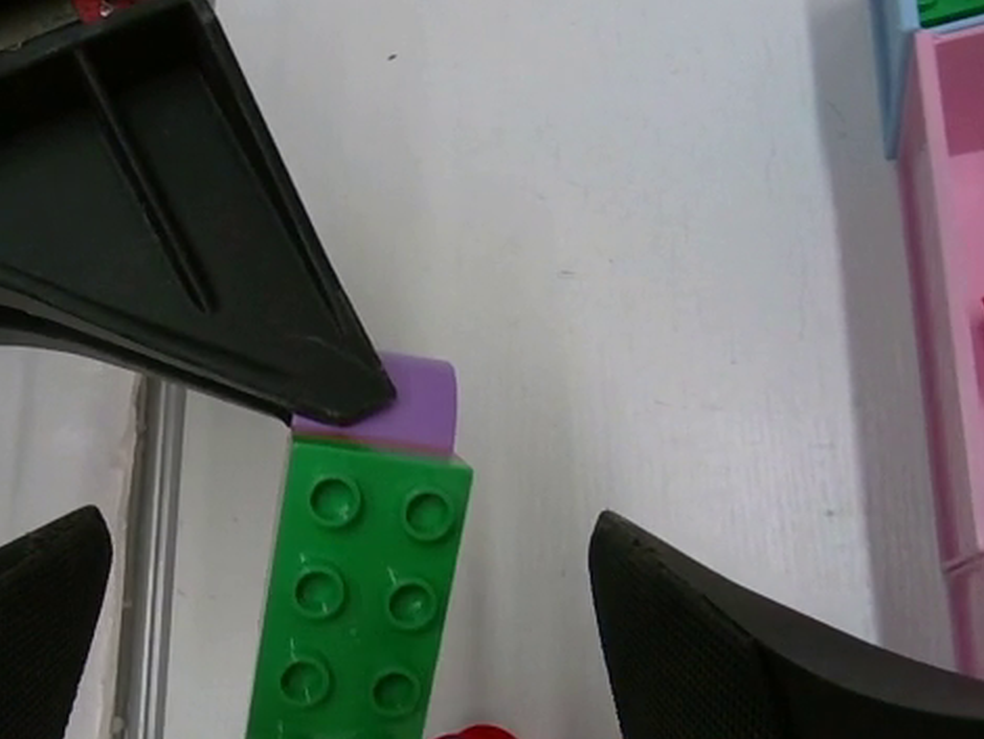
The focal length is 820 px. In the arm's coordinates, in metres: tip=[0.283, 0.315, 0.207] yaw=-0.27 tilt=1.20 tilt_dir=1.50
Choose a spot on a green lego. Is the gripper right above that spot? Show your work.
Green lego: pixel (369, 516)
Spot straight below the gripper: (347, 530)
Gap right in the picture ≈ 0.008 m
Gap up in the picture ≈ 0.001 m
Picture right, in the arm's axes = (cos(yaw), sin(yaw)) = (cos(-0.27), sin(-0.27)) = (0.964, -0.267)
Picture up, in the arm's axes = (-sin(yaw), cos(yaw)) = (0.267, 0.964)
Move = gap right · picture right + gap up · picture up = 0.008 · (0.964, -0.267) + 0.001 · (0.267, 0.964) = (0.008, -0.001) m
Goal = tip + move = (0.283, 0.315) + (0.008, -0.001) = (0.291, 0.314) m
Distance to move = √(0.008² + (-0.001)²) = 0.008 m
Lined up (within 0.02 m)? 0.008 < 0.02, so yes
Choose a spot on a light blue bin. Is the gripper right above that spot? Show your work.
Light blue bin: pixel (895, 13)
Spot straight below the gripper: (347, 530)
Gap right in the picture ≈ 0.121 m
Gap up in the picture ≈ 0.171 m
Picture right, in the arm's axes = (cos(yaw), sin(yaw)) = (cos(-0.27), sin(-0.27)) = (0.964, -0.267)
Picture up, in the arm's axes = (-sin(yaw), cos(yaw)) = (0.267, 0.964)
Move = gap right · picture right + gap up · picture up = 0.121 · (0.964, -0.267) + 0.171 · (0.267, 0.964) = (0.162, 0.133) m
Goal = tip + move = (0.283, 0.315) + (0.162, 0.133) = (0.445, 0.448) m
Distance to move = √(0.162² + 0.133²) = 0.210 m
Lined up (within 0.02 m)? 0.210 ≥ 0.02, so no
